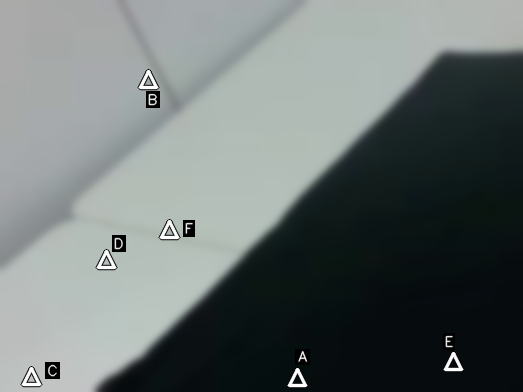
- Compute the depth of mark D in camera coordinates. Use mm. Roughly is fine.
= 731
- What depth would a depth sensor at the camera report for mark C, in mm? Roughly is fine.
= 632
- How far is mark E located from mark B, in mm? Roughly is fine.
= 548
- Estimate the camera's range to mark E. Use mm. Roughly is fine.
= 464
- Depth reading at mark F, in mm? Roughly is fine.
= 725
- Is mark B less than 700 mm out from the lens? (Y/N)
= N
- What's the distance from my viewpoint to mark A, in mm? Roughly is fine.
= 503
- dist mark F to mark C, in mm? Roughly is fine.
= 164
